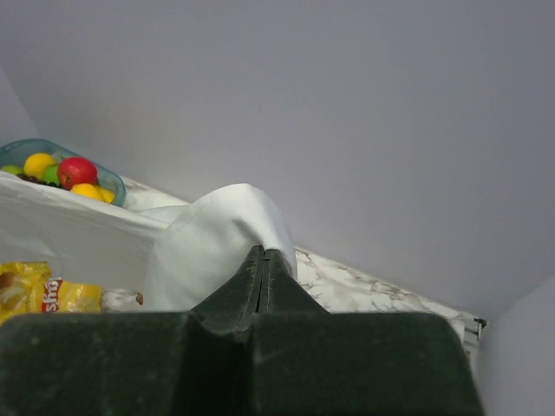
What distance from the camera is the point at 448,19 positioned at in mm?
370

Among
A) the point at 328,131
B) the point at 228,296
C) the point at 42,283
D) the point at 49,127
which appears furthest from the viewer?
the point at 49,127

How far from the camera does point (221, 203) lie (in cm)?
16.3

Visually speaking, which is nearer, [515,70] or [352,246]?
[515,70]

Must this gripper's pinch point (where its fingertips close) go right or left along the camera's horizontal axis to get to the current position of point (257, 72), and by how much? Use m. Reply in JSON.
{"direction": "left", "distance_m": 0.027}

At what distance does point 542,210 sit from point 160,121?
2.207ft

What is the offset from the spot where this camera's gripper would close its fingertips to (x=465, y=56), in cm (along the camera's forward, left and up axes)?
(23.9, -22.0, 19.6)

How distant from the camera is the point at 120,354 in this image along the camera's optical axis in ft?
0.104

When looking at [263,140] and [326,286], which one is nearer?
[263,140]

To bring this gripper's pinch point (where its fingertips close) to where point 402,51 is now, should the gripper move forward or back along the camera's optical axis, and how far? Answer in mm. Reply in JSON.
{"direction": "forward", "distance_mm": 263}

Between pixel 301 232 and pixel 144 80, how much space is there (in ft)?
1.424

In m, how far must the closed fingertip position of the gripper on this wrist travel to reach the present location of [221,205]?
0.034

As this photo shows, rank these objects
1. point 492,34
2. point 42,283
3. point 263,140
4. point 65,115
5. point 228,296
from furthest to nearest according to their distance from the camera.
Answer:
point 65,115, point 42,283, point 263,140, point 492,34, point 228,296

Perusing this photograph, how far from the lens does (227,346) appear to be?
0.157 feet

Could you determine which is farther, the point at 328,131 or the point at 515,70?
the point at 328,131

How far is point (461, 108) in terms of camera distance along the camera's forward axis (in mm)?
430

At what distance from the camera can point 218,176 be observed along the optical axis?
733 millimetres

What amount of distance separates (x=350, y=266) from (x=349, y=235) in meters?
0.102

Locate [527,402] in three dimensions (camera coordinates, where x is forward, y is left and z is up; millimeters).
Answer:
(512, -377, -293)

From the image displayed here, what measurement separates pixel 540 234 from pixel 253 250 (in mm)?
549

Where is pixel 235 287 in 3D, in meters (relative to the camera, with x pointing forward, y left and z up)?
(0.098, 0.013, -0.022)

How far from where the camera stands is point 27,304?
638mm

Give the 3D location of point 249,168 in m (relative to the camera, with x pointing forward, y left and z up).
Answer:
(0.677, 0.061, 0.082)

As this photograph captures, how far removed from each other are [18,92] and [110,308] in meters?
0.590

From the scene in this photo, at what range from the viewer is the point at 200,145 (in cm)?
68.5

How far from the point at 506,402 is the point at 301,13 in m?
0.682

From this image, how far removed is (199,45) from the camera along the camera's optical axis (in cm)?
52.4
